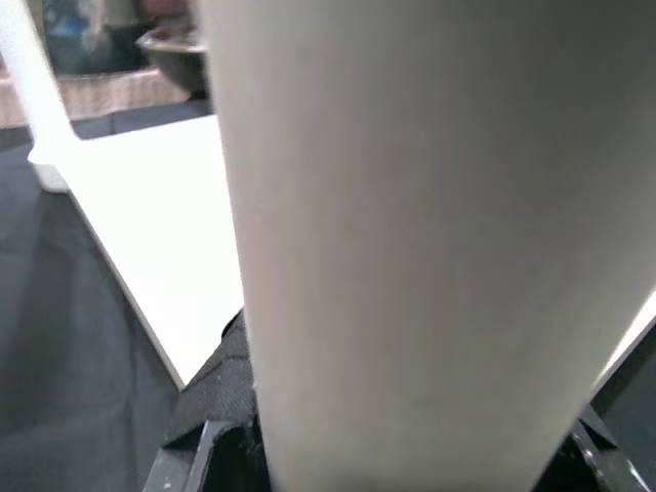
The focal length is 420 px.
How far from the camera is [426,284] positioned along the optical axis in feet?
0.14

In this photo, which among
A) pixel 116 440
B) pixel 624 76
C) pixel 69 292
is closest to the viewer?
pixel 624 76

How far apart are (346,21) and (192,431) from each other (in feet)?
0.19

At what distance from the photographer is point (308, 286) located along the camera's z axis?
48 millimetres

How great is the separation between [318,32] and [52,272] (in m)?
0.29

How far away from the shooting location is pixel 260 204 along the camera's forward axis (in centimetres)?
4.6

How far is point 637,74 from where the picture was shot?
0.109ft

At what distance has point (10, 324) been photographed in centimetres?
22.6

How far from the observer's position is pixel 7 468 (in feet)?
0.55

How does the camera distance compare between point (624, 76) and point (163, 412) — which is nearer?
point (624, 76)

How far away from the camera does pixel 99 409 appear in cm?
18.6

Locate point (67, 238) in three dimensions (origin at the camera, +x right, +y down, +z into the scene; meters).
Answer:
(-0.182, -0.001, 0.286)

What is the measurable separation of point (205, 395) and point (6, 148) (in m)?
0.47

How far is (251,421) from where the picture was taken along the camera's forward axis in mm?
61

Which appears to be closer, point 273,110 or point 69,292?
point 273,110

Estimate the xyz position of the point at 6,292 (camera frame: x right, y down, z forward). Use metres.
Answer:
(-0.193, 0.032, 0.245)

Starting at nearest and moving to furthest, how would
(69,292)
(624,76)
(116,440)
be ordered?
(624,76), (116,440), (69,292)

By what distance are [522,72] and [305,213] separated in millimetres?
23

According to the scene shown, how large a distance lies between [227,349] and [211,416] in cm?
1.2

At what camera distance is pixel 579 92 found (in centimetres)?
3.4

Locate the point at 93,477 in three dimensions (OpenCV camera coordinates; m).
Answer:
(-0.094, 0.094, 0.163)

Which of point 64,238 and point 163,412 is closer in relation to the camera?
point 163,412

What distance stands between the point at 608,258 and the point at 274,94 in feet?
0.12
